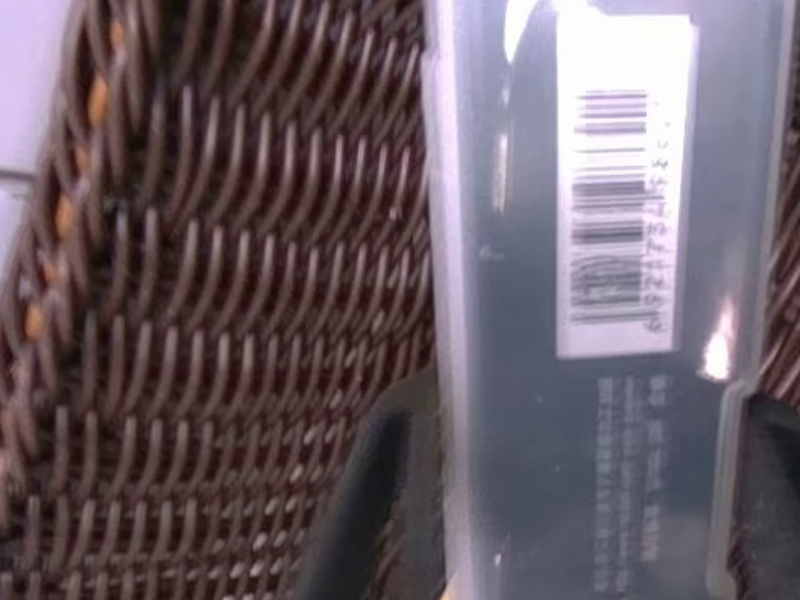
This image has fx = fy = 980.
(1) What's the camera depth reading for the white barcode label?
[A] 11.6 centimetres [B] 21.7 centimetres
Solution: [A] 11.6 centimetres
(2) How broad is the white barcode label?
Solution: 1.6 centimetres
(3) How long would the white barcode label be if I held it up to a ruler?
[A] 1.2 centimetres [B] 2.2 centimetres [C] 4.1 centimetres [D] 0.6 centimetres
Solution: [C] 4.1 centimetres
